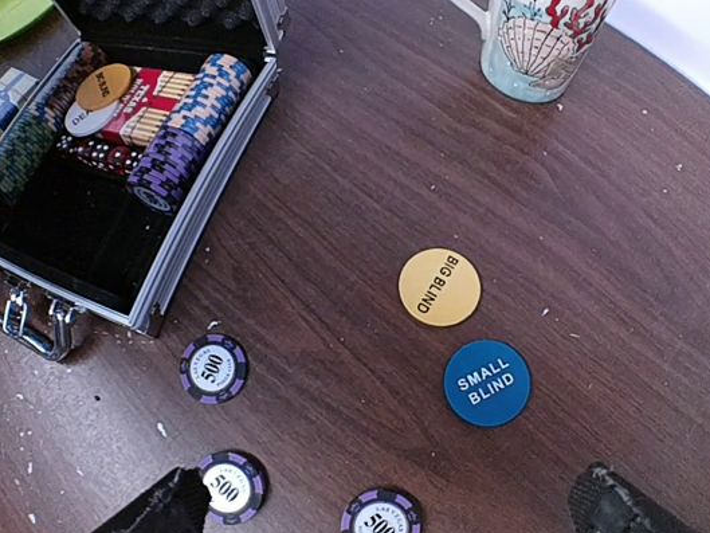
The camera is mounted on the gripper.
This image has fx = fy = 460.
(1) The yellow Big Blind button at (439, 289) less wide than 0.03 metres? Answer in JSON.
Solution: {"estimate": false}
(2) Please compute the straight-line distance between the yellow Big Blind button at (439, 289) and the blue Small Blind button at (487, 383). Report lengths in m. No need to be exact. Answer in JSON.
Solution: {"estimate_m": 0.06}
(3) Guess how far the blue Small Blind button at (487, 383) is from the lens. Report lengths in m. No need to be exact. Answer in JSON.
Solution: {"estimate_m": 0.24}
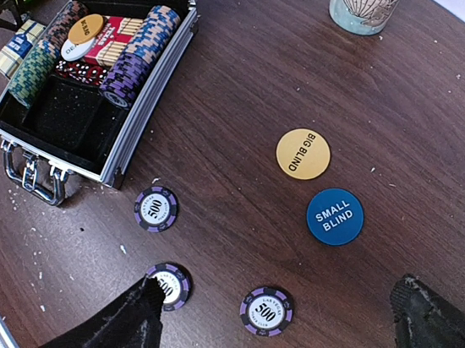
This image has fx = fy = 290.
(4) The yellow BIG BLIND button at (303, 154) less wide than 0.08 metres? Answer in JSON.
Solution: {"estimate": true}
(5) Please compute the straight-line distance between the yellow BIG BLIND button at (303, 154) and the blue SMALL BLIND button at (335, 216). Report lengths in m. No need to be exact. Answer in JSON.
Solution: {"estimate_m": 0.06}
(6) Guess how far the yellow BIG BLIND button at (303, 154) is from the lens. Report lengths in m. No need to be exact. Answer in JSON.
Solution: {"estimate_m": 0.25}
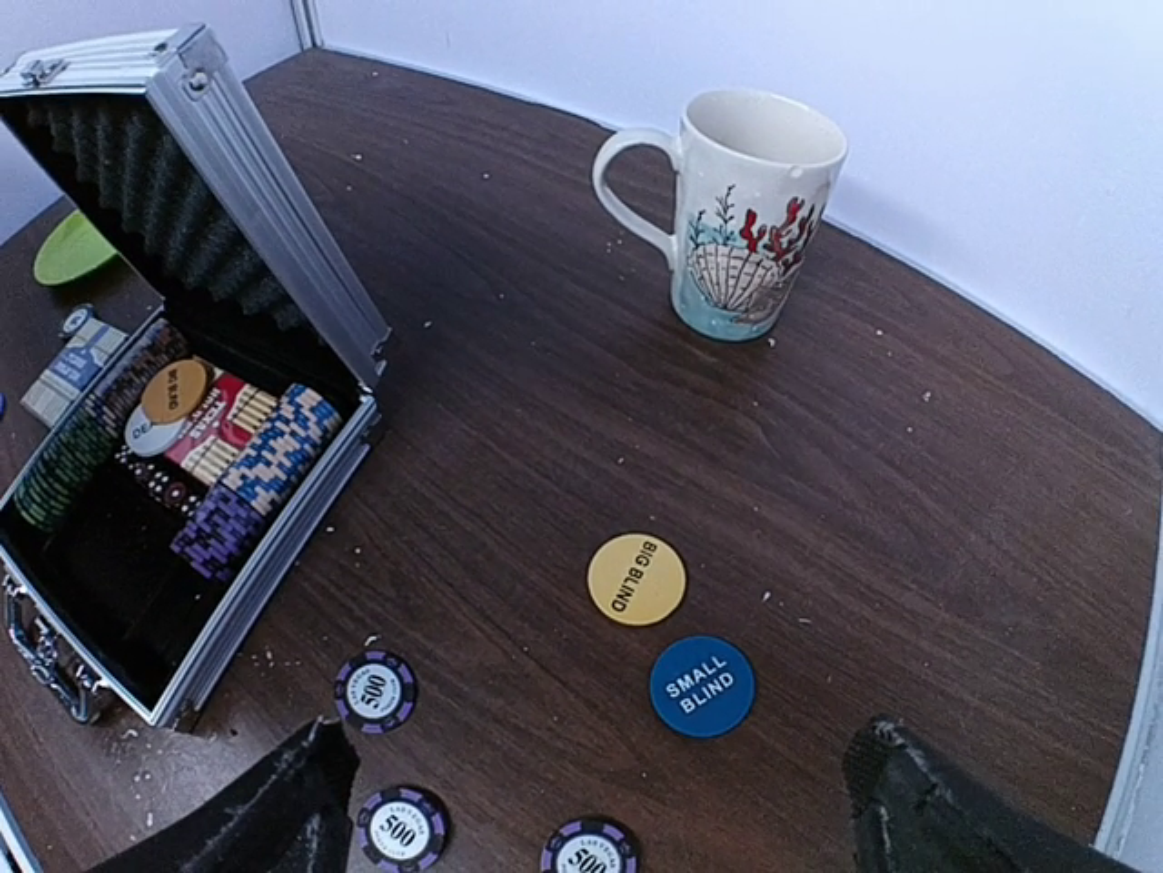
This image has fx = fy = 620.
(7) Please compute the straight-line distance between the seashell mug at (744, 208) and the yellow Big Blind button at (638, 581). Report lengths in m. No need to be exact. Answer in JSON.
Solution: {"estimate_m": 0.20}
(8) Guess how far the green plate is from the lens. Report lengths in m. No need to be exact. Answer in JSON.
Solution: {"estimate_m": 0.45}
